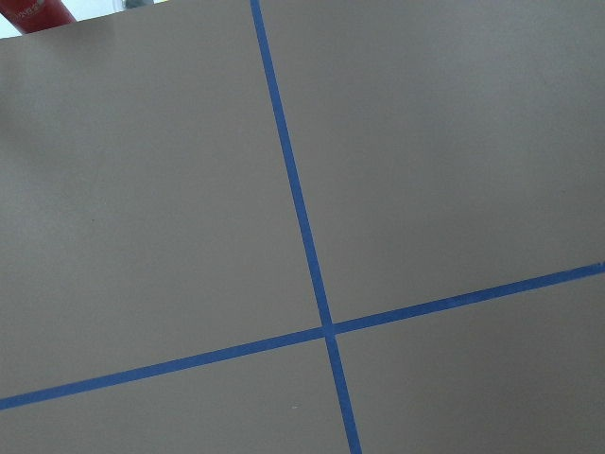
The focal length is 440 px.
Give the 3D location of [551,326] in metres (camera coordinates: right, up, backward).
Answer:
(0.229, -0.090, -0.405)

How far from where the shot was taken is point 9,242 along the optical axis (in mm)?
452

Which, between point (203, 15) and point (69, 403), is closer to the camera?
point (69, 403)

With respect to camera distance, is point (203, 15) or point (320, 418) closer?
point (320, 418)

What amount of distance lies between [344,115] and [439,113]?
0.098m

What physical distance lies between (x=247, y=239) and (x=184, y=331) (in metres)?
0.106

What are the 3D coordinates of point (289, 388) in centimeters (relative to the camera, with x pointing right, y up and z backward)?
(-1.2, -14.6, -40.6)

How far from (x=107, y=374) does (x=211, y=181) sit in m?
0.212

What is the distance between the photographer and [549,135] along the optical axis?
44.6cm

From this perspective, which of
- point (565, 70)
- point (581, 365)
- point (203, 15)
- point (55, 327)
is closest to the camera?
point (581, 365)

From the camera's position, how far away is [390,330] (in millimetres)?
412

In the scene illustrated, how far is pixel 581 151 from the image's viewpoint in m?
0.441

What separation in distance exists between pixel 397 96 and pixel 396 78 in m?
0.021

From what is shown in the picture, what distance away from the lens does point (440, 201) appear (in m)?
0.437

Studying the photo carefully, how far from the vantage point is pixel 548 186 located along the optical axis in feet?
1.426

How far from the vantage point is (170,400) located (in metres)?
0.409

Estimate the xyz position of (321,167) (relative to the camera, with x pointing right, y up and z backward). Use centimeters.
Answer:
(1.9, 6.3, -45.2)

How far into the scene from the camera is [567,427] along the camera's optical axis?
38.5cm

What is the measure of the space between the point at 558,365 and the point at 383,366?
0.157 m

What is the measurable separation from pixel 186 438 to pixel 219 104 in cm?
33.4

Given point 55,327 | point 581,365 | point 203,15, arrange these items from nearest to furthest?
point 581,365 < point 55,327 < point 203,15

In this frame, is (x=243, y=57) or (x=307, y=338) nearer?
(x=307, y=338)

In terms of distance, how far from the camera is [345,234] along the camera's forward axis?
435 millimetres
